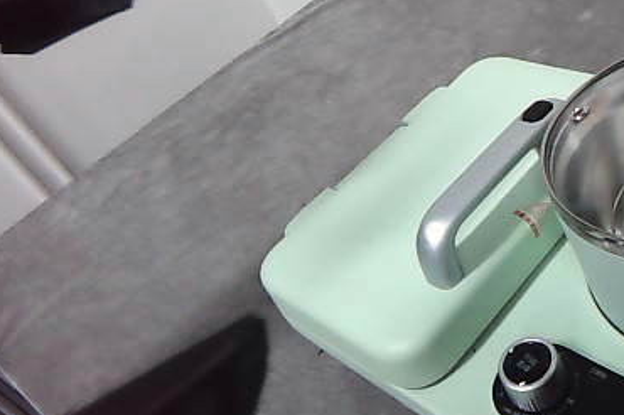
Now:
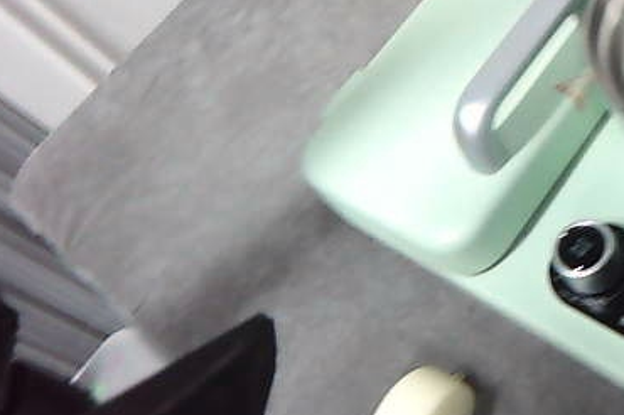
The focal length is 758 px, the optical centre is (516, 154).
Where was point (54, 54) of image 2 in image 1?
[13, 162]
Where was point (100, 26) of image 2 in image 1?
[65, 138]
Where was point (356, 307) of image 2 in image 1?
out of view
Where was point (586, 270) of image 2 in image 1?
[529, 385]
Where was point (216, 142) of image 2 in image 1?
[172, 252]
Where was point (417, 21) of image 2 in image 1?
[388, 145]
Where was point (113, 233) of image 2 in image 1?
[51, 336]
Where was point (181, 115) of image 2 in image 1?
[140, 224]
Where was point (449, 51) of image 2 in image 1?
[416, 174]
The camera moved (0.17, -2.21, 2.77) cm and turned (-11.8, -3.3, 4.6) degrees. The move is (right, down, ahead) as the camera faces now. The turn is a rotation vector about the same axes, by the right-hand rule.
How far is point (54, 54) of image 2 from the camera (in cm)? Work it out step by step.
Same point in image 1: (13, 162)
Lens distortion: small
Corrected for the turn = (13, 162) rotated by (11.8, 3.3, -4.6) degrees = (63, 45)
Parallax in x = 63 − 54 = 9 px, too small to triangulate
Estimated depth ≈ 137.5 cm
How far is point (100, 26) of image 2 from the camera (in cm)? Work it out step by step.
Same point in image 1: (65, 138)
Lens distortion: small
Corrected for the turn = (65, 138) rotated by (11.8, 3.3, -4.6) degrees = (108, 17)
Parallax in y = 17 − 26 = -9 px, too small to triangulate
Estimated depth ≈ 143.0 cm
